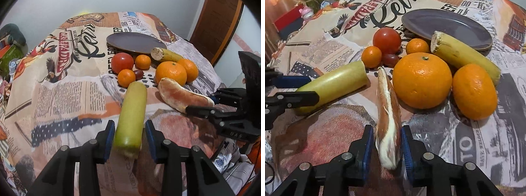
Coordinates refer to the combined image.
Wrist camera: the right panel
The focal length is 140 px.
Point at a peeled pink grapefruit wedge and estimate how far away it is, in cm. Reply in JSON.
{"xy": [388, 113], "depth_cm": 9.9}
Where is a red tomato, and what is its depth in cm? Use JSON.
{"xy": [387, 40], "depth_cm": 20.3}
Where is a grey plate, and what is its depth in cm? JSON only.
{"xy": [446, 25], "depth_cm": 25.7}
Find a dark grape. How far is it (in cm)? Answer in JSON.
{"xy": [391, 59], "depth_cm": 20.1}
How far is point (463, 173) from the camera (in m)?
0.058
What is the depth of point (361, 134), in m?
0.138
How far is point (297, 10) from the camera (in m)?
0.723
